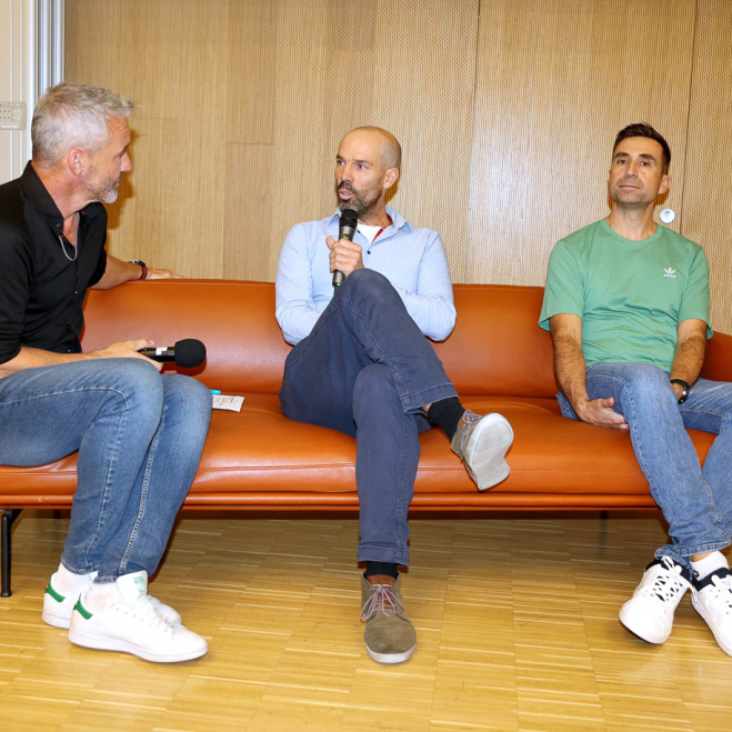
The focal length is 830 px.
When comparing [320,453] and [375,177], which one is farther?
[375,177]

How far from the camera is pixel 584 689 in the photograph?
179 cm

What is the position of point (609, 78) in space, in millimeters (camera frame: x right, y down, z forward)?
(1046, -1237, 3598)

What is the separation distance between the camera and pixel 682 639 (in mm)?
2054

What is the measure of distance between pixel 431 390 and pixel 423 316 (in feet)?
1.78

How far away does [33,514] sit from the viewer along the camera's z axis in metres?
2.96

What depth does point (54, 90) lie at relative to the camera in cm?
212

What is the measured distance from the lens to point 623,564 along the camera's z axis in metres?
2.58

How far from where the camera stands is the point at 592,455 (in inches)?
87.2

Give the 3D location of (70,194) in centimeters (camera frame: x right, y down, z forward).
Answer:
(-76, -44, 213)

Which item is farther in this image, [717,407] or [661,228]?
[661,228]

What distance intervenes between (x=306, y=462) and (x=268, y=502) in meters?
0.15

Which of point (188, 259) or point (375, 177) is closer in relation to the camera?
point (375, 177)

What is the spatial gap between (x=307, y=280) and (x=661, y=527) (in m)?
1.59

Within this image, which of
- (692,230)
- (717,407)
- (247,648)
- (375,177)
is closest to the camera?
(247,648)

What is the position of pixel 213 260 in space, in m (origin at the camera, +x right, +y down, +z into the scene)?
(-0.69, -0.48, 3.78)

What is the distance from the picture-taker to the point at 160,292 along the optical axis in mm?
2819

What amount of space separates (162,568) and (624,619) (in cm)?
128

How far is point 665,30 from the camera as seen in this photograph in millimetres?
3573

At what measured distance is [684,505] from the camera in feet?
6.84

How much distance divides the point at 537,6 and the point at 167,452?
8.65 feet

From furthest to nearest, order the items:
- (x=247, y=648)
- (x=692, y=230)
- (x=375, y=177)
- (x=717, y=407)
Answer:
(x=692, y=230), (x=375, y=177), (x=717, y=407), (x=247, y=648)

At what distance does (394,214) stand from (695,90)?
1.66m
